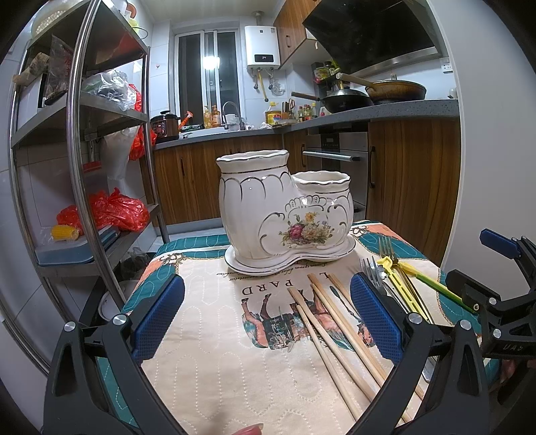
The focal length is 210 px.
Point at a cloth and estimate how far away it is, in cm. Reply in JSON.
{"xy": [208, 334], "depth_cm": 17.3}
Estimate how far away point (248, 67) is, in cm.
172.6
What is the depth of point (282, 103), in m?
1.958
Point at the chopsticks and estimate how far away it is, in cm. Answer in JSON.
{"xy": [338, 319], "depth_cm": 17.9}
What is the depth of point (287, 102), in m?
1.863
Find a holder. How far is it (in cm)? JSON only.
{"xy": [285, 214], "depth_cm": 22.4}
